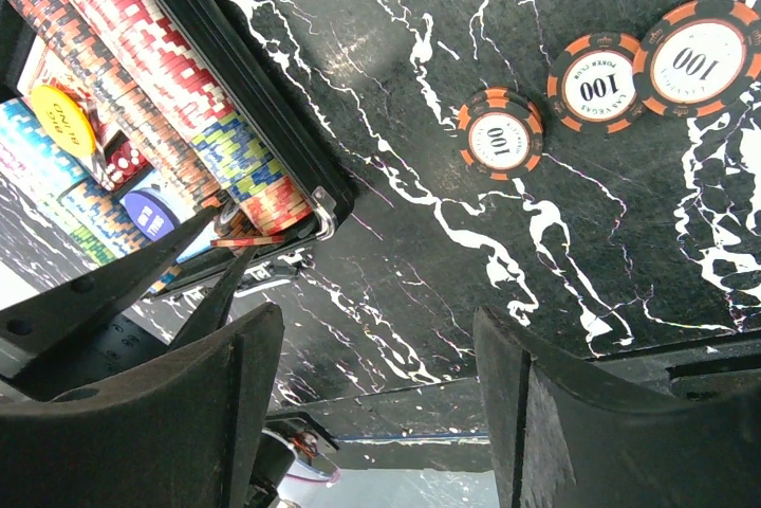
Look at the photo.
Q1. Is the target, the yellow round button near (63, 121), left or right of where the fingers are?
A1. Left

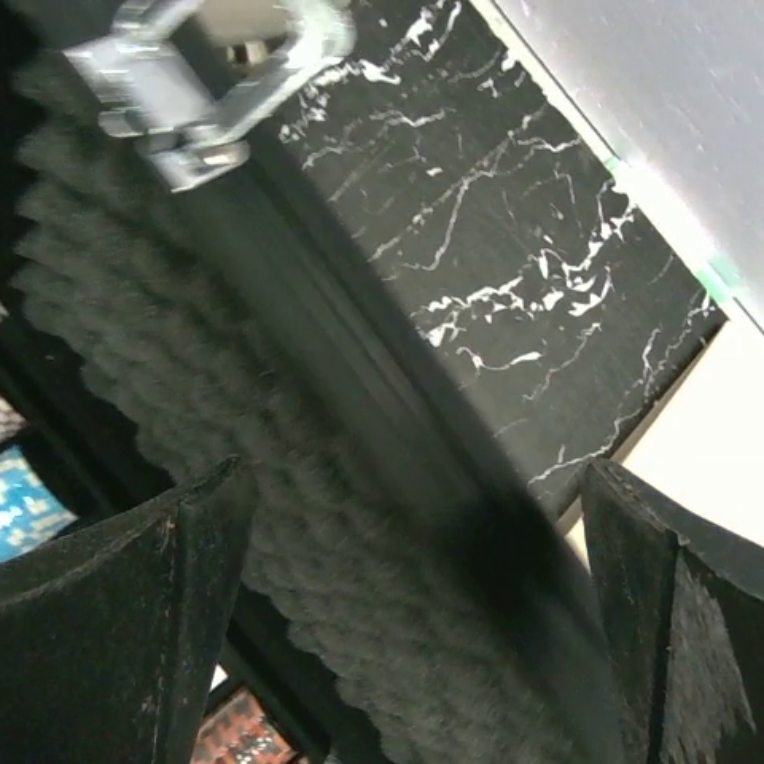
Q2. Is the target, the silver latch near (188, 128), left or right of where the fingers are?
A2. Left

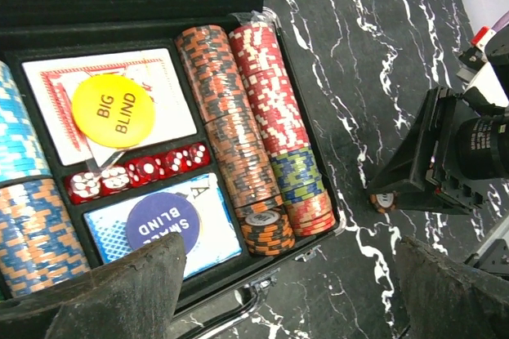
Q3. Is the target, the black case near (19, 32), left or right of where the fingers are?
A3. Left

